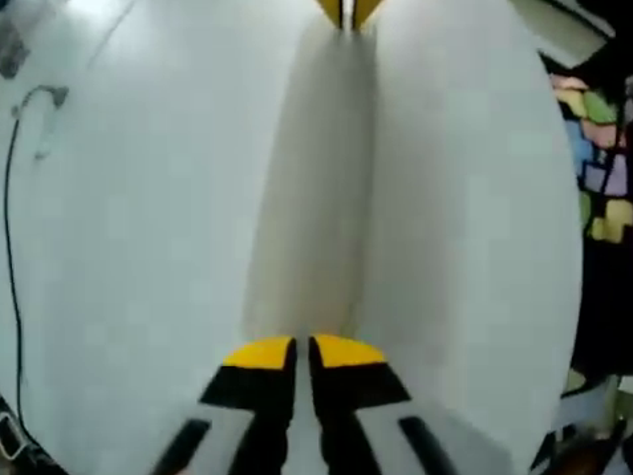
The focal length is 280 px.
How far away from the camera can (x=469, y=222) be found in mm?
158

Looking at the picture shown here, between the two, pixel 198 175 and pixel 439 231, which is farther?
pixel 198 175

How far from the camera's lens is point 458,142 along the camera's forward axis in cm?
16.6

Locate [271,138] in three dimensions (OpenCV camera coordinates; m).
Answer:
(-0.031, -0.067, 0.179)

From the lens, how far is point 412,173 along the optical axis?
0.545 feet

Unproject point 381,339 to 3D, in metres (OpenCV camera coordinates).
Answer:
(0.038, 0.060, 0.153)

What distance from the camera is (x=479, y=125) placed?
166 mm

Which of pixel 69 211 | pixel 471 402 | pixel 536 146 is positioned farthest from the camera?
pixel 69 211

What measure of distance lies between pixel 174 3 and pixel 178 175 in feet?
0.925

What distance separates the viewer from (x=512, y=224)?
15.4cm

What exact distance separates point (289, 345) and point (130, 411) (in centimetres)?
18.6

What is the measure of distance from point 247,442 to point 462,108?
22.5 cm

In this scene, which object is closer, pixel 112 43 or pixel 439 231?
pixel 439 231

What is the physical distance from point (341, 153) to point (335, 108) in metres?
0.036

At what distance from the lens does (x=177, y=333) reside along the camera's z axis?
16.5cm

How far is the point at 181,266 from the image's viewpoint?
0.564 ft

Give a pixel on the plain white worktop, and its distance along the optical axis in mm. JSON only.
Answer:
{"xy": [138, 193], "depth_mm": 185}

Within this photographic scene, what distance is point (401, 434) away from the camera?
5.6 centimetres
